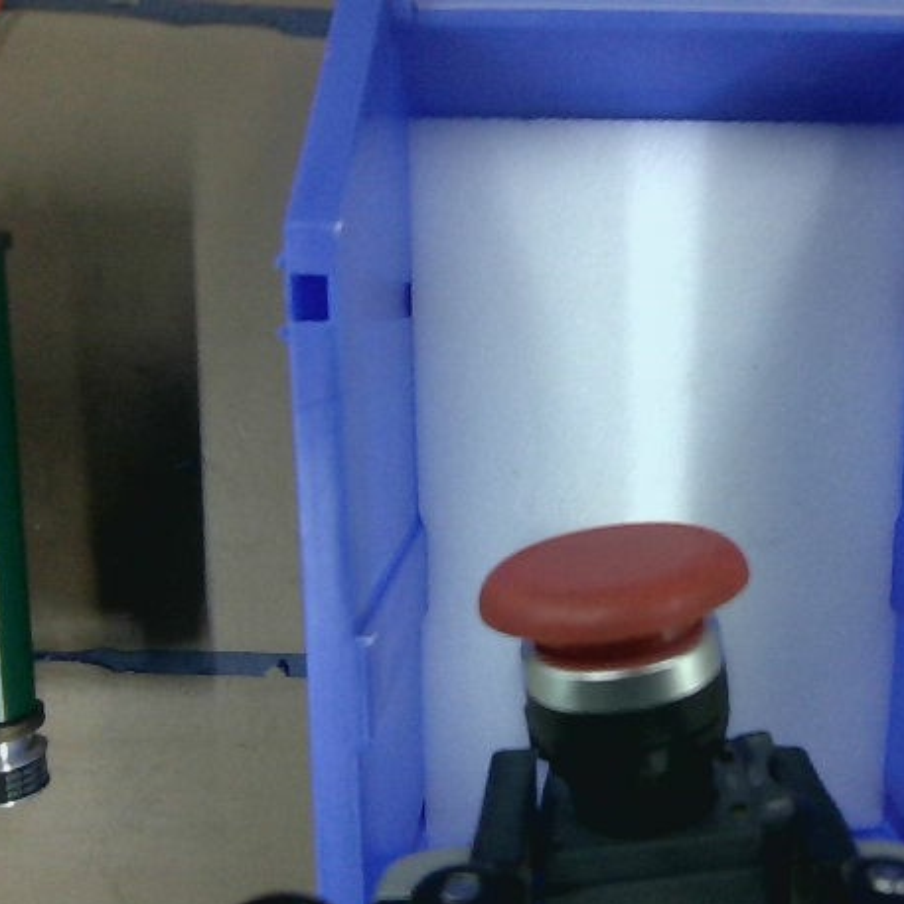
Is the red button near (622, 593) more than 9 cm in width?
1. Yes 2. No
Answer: 2. No
